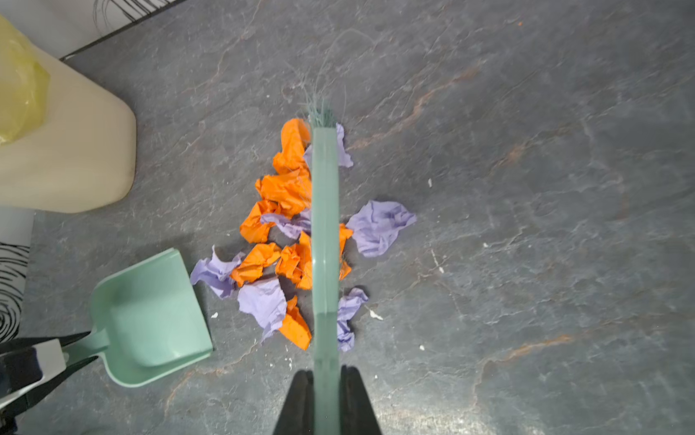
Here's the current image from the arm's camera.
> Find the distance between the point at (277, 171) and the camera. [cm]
37.8
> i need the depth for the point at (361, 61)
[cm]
37.1
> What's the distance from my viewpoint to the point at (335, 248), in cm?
9.4
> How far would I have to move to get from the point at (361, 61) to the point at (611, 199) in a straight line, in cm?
29.7
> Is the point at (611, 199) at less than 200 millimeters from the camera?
No.
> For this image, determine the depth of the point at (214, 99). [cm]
43.4
